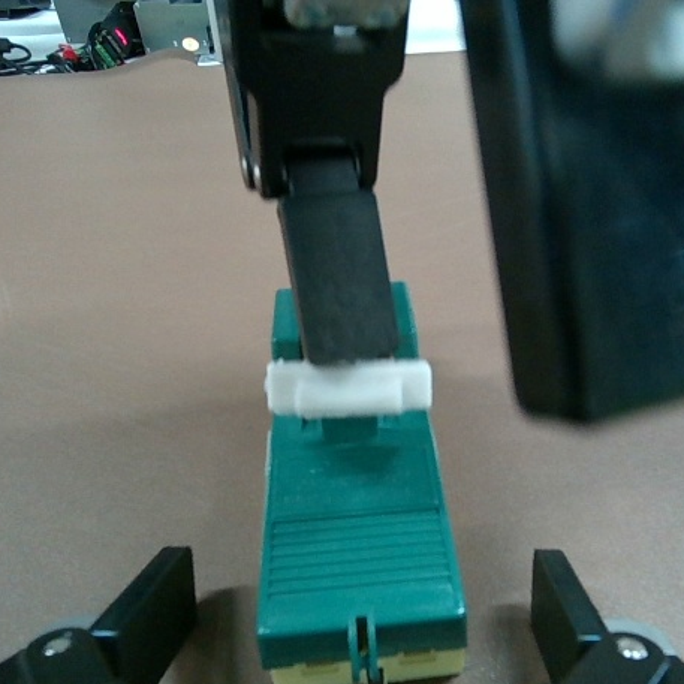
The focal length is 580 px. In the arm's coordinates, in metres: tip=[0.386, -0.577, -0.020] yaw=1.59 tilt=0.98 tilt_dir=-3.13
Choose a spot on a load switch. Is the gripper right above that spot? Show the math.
Load switch: at (356, 518)
Spot straight below the gripper: (361, 585)
Offset right in the picture ~ 0.002 m
Offset up in the picture ~ -0.007 m, ignoring height (the point only appears above the landing spot because of the viewpoint)
Picture right, in the arm's axes = (cos(yaw), sin(yaw)) = (cos(1.59), sin(1.59)) = (-0.019, 1.000)
Picture up, in the arm's axes = (-sin(yaw), cos(yaw)) = (-1.000, -0.019)
Move = offset right * picture right + offset up * picture up = 0.002 * (-0.019, 1.000) + (-0.007) * (-1.000, -0.019) = (0.007, 0.002) m
Goal = tip + move = (0.386, -0.577) + (0.007, 0.002) = (0.393, -0.575) m
Length of the move = sqrt(0.007**2 + 0.002**2) = 0.007 m
Lined up (within 0.02 m)? 0.007 < 0.02, so yes
